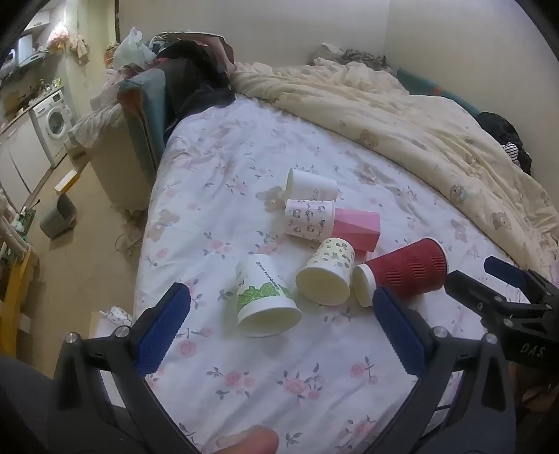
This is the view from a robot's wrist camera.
true width of the white green-printed cup at column 264, row 297 (millimeters): 59
camera-to-white green-printed cup at column 264, row 297 distance (millimeters): 203
